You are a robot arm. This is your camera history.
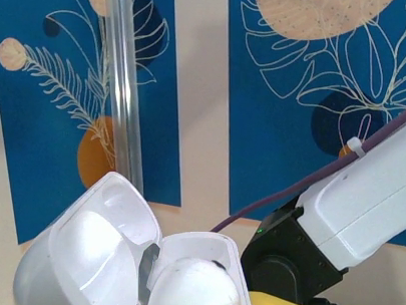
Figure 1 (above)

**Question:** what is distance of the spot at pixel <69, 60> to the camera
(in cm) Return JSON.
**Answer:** {"estimate_cm": 71.5}

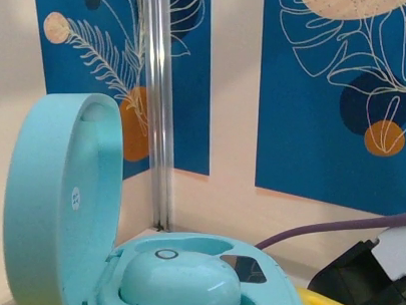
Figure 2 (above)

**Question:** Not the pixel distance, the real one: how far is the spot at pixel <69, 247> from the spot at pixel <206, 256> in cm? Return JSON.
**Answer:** {"estimate_cm": 2.5}

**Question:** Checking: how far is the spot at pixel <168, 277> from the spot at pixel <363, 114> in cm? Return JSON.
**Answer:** {"estimate_cm": 66.3}

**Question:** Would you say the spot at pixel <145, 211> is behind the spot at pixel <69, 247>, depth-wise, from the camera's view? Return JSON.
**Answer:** {"estimate": true}

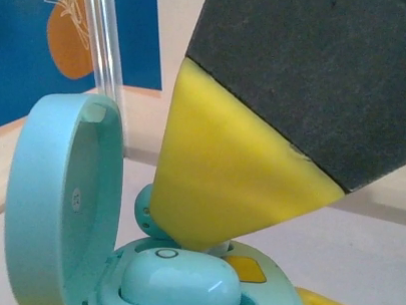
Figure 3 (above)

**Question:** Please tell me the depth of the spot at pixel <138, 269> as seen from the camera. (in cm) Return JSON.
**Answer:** {"estimate_cm": 6.7}

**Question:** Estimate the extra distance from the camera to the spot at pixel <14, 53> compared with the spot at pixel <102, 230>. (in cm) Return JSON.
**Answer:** {"estimate_cm": 54.1}

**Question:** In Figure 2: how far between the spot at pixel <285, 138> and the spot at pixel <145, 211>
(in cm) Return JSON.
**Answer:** {"estimate_cm": 37.8}

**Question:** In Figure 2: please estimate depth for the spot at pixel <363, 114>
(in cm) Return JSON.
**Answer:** {"estimate_cm": 66.4}

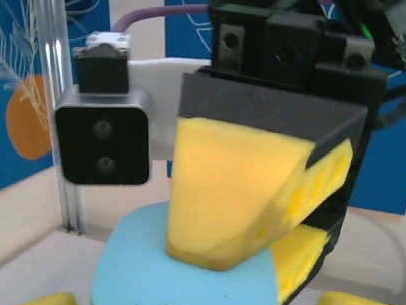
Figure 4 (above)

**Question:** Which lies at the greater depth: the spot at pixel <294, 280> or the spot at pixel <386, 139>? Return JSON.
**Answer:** {"estimate": "spot at pixel <386, 139>"}

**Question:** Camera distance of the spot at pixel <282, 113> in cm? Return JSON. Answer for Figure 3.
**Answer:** {"estimate_cm": 6.6}

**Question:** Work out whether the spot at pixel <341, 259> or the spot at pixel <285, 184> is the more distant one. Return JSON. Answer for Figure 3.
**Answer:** {"estimate": "spot at pixel <341, 259>"}

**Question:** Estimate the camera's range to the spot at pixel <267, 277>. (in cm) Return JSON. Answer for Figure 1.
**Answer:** {"estimate_cm": 26.9}

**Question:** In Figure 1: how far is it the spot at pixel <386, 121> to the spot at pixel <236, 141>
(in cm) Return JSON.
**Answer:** {"estimate_cm": 25.4}

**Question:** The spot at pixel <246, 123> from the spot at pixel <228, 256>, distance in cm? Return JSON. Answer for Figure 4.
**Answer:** {"estimate_cm": 3.0}

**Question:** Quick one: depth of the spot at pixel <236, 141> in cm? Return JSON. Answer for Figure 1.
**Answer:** {"estimate_cm": 73.4}

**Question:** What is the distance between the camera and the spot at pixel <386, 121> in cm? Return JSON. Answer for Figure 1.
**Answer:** {"estimate_cm": 60.2}

